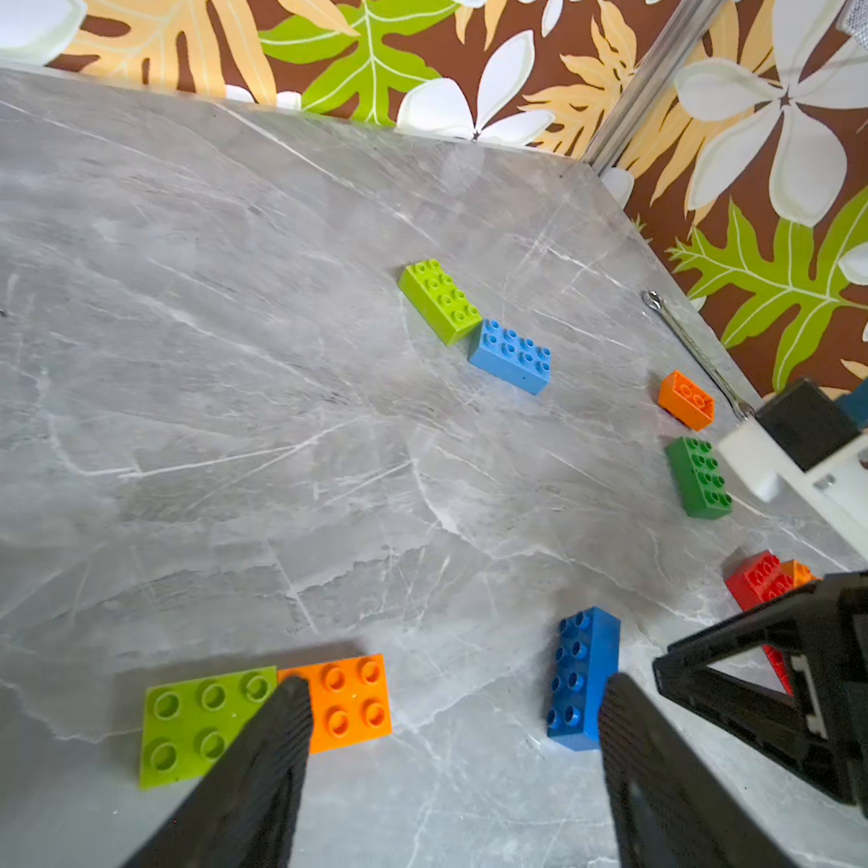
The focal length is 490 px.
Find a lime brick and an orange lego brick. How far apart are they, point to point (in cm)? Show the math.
Lime brick: at (432, 291), depth ≈ 37.2 cm
Orange lego brick: at (350, 700), depth ≈ 21.5 cm
Gap across the image ≈ 21.3 cm
Depth gap = 37.2 - 21.5 = 15.7 cm
Distance = √(gap across the image² + depth gap²) = √(21.3² + 15.7²) = 26.5 cm
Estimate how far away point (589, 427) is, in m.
0.408
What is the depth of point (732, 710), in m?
0.216
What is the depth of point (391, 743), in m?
0.231
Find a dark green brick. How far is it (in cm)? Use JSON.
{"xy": [707, 501], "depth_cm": 39.8}
